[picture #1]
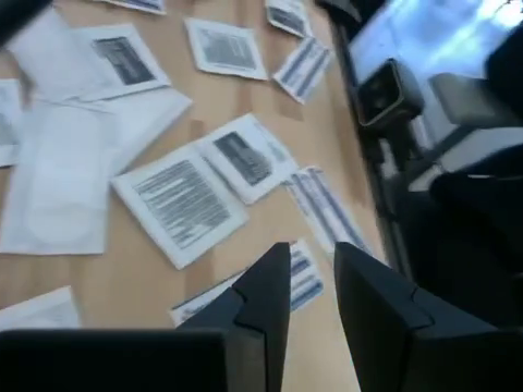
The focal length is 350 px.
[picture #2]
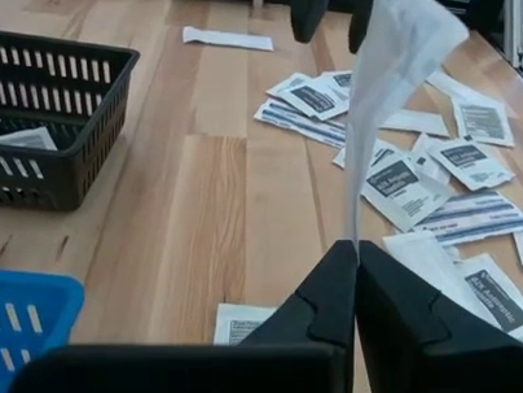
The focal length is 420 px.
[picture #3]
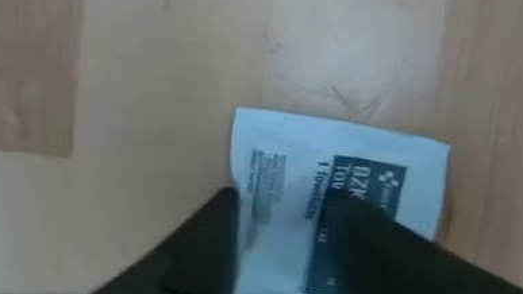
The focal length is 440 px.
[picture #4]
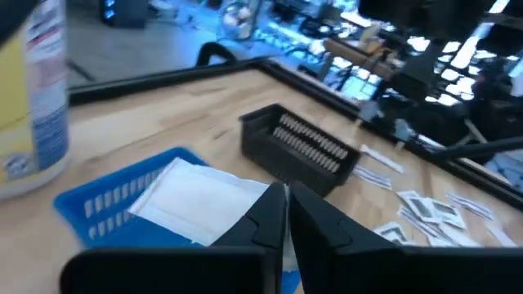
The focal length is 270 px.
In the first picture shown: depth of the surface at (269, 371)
63 millimeters
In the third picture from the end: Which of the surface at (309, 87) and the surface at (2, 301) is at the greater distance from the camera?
the surface at (309, 87)
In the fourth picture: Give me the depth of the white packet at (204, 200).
128 millimeters
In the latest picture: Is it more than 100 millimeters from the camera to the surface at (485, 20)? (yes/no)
yes
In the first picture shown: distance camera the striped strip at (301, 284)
205 millimeters
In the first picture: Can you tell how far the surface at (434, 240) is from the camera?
280 millimeters
